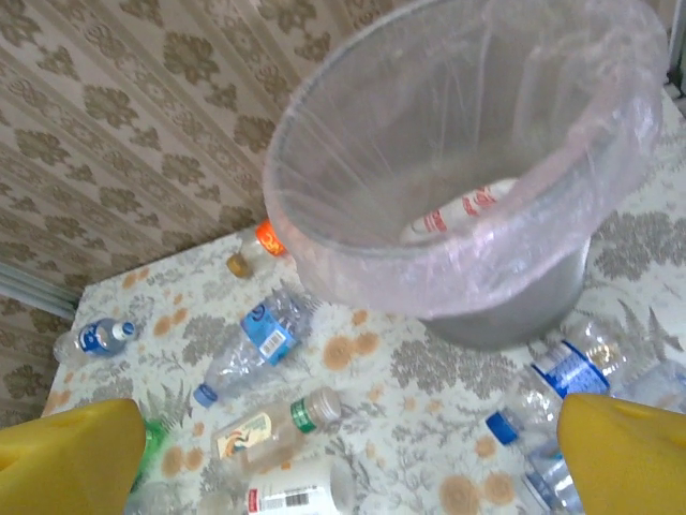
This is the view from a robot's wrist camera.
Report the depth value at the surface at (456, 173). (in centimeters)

The surface at (456, 173) sits about 48 centimeters away.

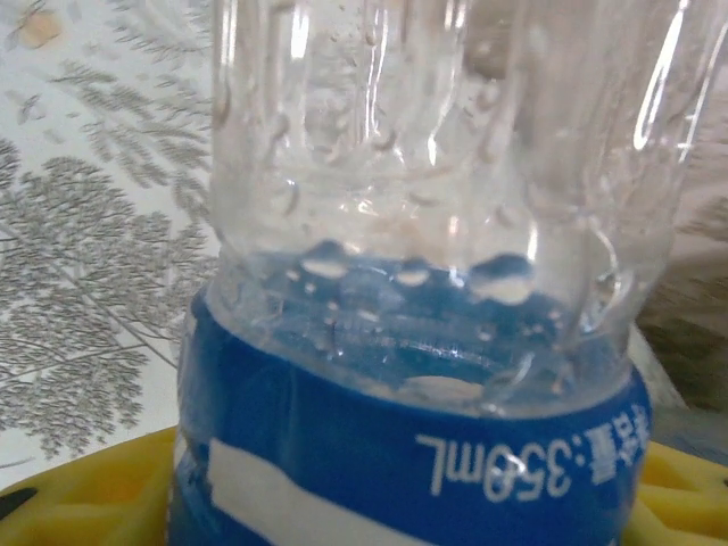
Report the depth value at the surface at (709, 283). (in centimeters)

The surface at (709, 283) sits about 37 centimeters away.

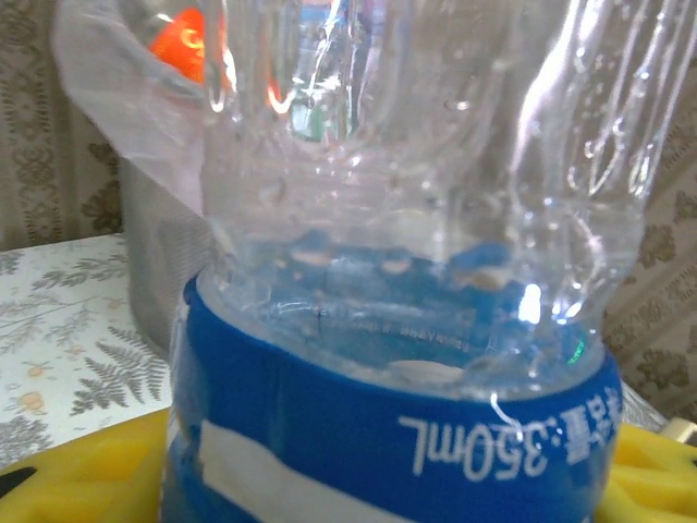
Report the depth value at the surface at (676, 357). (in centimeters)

The surface at (676, 357) sits about 63 centimeters away.

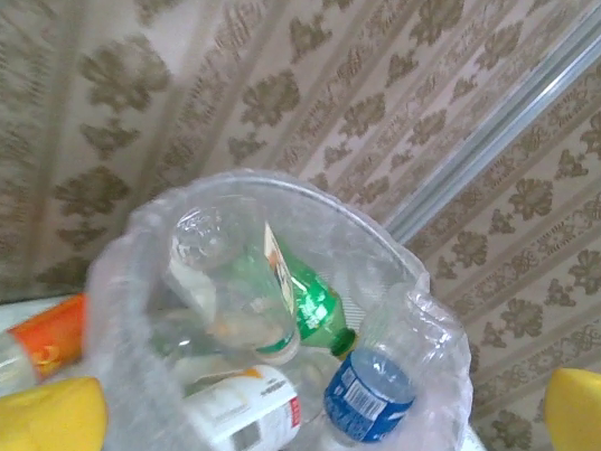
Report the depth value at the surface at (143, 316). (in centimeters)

The surface at (143, 316) sits about 24 centimeters away.

